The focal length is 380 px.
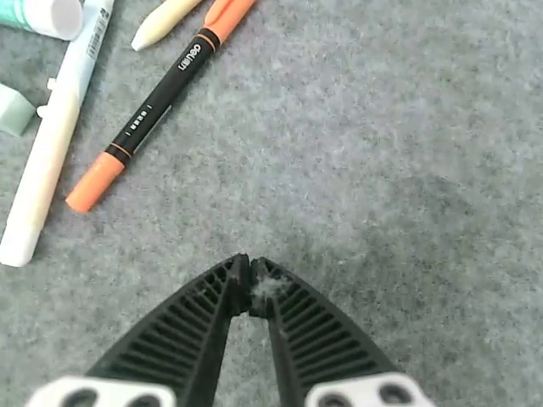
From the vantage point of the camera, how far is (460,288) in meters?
0.16

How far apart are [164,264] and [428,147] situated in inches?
5.20

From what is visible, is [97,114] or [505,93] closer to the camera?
[97,114]

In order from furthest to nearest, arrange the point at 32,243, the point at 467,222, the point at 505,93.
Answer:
the point at 505,93
the point at 467,222
the point at 32,243

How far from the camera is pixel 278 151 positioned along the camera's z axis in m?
0.18

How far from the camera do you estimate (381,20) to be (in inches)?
8.24

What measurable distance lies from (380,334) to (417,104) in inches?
4.44

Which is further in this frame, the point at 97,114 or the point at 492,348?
the point at 97,114

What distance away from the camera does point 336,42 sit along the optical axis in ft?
0.66

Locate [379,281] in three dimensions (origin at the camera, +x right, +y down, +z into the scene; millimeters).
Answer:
(42, 33, 160)

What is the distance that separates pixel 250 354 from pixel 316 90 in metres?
0.13

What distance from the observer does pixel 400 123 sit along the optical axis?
0.616ft

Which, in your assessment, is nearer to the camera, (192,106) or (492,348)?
(492,348)

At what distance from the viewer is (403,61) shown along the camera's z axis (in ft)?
0.66

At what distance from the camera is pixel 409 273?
0.533ft

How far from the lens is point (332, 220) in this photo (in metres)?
0.17

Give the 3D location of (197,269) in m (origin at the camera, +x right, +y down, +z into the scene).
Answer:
(-0.034, 0.027, 0.157)

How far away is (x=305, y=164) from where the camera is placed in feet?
0.58

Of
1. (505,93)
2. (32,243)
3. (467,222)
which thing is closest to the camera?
(32,243)

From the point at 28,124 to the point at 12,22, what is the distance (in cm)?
4.6

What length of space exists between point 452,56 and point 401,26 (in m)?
0.03

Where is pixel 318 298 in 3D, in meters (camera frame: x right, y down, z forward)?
(0.011, 0.026, 0.106)

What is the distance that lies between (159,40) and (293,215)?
0.368ft
